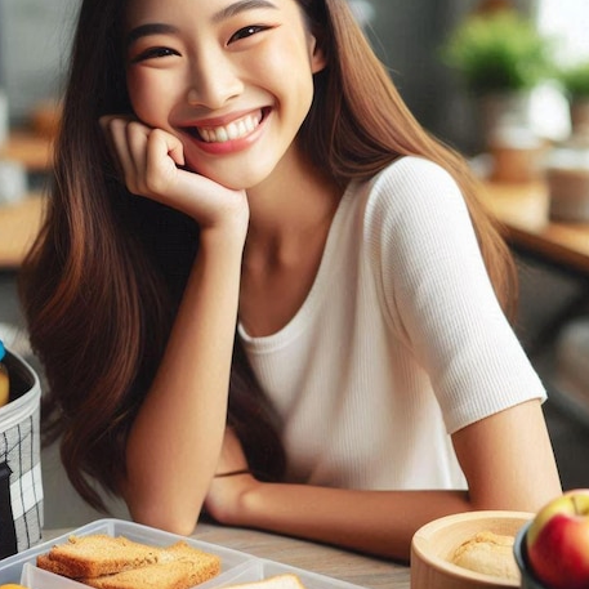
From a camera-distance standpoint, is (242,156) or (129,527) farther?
(242,156)

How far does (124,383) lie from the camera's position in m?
1.30

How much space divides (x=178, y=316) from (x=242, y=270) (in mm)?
227

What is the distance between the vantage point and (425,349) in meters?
1.22

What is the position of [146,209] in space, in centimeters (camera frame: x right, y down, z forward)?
(-18, -10, 139)

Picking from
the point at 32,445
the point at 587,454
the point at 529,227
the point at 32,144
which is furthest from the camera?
the point at 32,144

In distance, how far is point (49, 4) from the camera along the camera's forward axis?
16.2ft

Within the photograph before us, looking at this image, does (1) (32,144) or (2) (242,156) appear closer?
(2) (242,156)

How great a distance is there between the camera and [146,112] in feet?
4.10

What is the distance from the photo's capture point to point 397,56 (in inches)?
201

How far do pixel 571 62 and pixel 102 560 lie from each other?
304 centimetres

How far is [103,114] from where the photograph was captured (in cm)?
133

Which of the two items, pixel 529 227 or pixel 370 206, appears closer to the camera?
pixel 370 206

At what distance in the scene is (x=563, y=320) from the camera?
3.53 metres

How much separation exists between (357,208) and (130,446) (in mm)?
378

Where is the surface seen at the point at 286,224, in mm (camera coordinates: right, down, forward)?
(-9, -85, 1429)

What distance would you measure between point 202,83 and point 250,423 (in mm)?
439

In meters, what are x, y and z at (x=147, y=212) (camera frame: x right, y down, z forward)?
(-0.18, -0.10, 1.39)

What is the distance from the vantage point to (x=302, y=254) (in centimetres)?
142

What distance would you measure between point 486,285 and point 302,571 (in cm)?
42

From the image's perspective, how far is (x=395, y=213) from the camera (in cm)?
130

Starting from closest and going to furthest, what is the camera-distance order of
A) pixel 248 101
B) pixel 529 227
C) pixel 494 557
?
pixel 494 557 < pixel 248 101 < pixel 529 227
